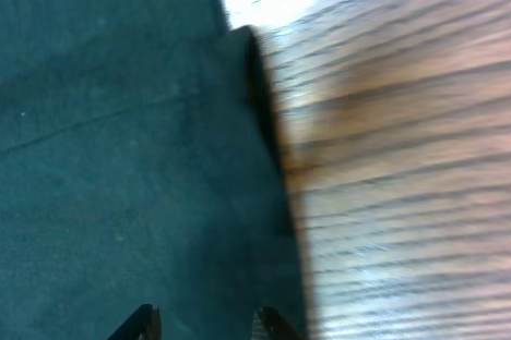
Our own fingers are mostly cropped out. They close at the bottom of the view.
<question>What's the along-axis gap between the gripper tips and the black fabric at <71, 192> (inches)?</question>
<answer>2.4in</answer>
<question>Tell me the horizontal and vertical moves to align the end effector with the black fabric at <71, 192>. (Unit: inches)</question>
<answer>2.2in left, 0.5in up</answer>
